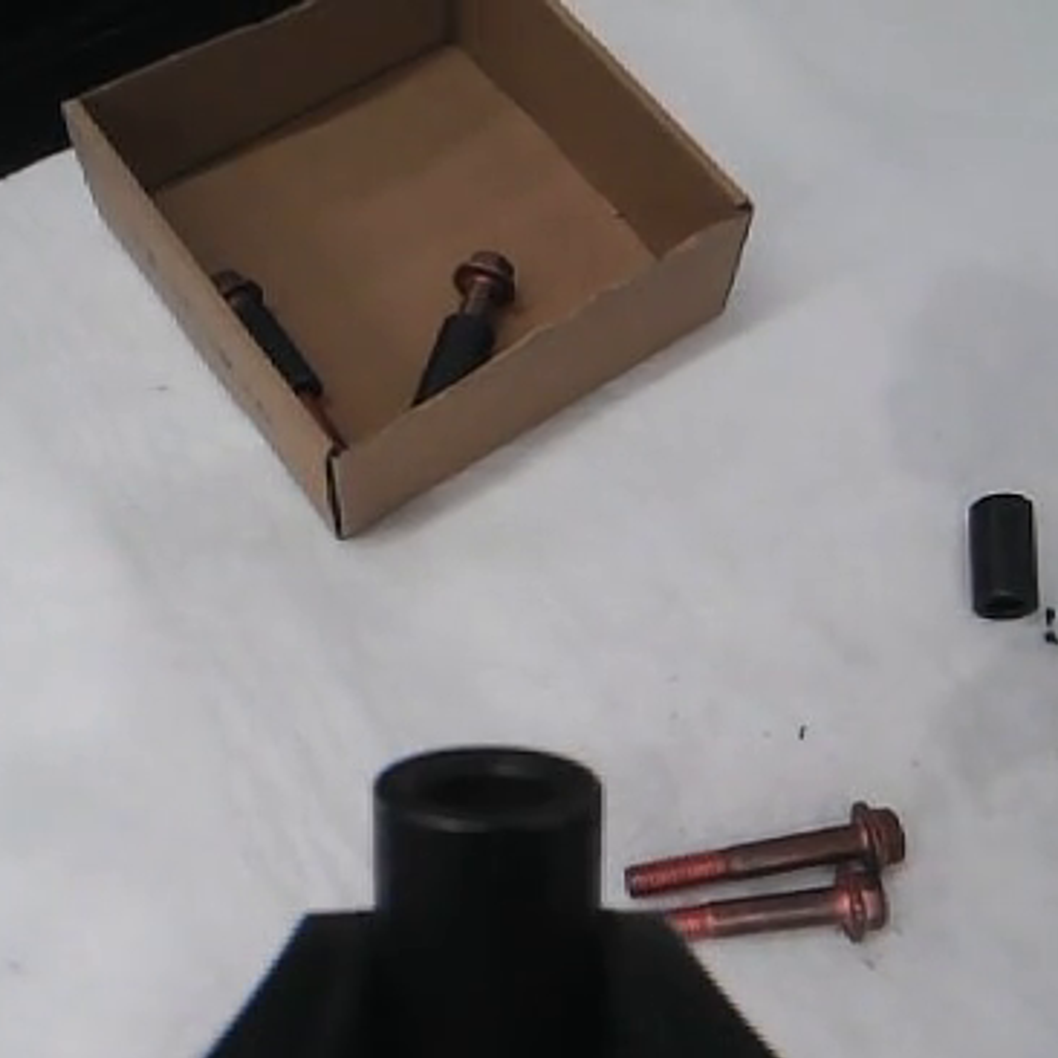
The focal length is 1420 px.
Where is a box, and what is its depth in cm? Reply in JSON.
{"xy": [342, 145], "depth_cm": 47.1}
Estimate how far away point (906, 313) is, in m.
0.45
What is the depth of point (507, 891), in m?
0.10
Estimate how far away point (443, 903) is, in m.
0.10
